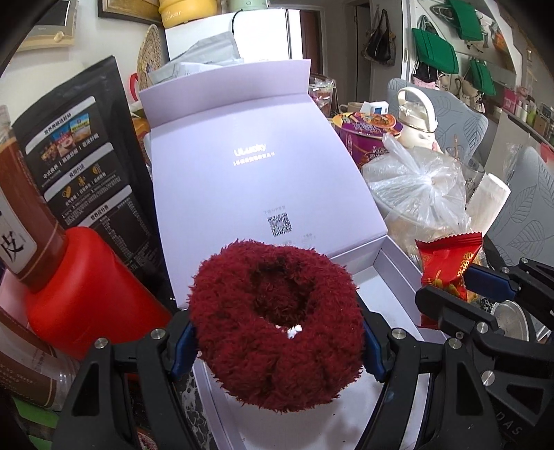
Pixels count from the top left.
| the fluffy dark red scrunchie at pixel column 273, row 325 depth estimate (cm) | 7.7 |
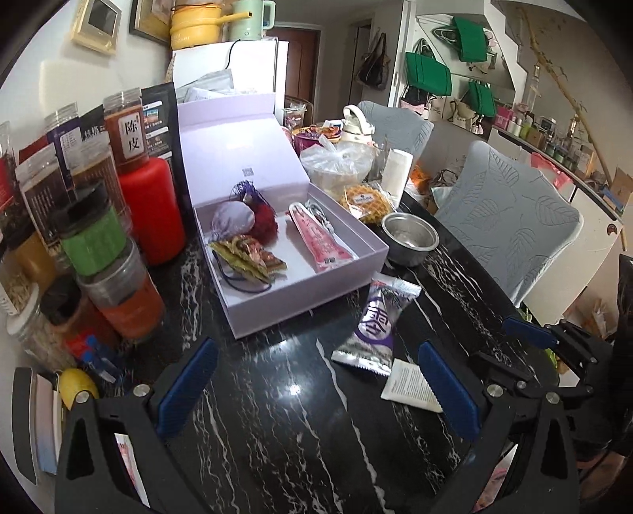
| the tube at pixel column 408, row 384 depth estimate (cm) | 22.9 |
